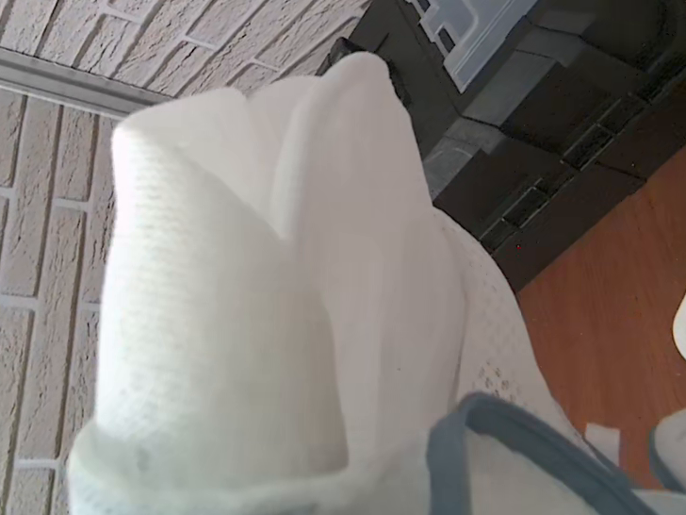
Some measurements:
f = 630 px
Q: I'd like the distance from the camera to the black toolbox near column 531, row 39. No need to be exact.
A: Around 38 cm.
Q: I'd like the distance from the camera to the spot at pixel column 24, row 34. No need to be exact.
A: Around 70 cm.
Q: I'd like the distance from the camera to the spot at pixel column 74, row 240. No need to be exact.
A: Around 76 cm.
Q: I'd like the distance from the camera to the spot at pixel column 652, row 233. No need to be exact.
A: Around 50 cm.
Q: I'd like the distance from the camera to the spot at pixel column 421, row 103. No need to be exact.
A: Around 45 cm.
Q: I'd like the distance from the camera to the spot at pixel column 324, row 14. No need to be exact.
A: Around 68 cm.
